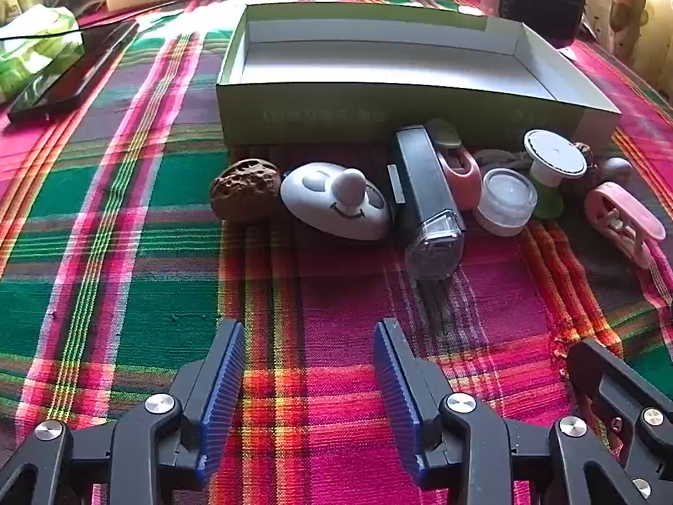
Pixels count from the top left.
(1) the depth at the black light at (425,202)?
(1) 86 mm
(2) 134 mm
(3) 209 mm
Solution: (2)
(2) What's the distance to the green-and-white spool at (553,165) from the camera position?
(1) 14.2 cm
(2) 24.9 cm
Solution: (1)
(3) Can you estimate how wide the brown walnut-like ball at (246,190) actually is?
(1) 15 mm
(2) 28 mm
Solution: (2)
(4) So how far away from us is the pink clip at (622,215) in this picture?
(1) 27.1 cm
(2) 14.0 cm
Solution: (2)
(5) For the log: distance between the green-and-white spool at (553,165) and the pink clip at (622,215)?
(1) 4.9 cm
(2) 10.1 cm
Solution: (1)
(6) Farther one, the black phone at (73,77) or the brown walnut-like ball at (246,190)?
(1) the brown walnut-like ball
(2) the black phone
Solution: (2)
